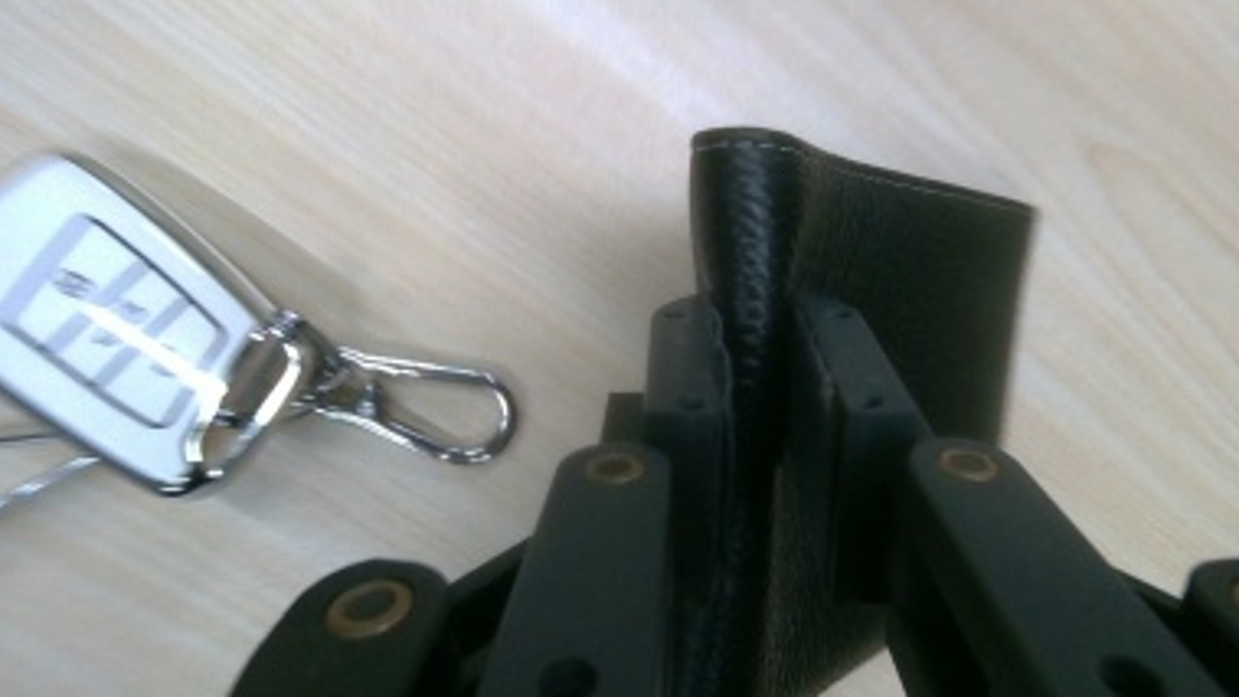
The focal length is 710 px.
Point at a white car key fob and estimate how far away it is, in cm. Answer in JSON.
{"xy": [148, 355], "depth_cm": 12.6}
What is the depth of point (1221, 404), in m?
0.19
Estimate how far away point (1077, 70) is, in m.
0.18
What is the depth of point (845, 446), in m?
0.07
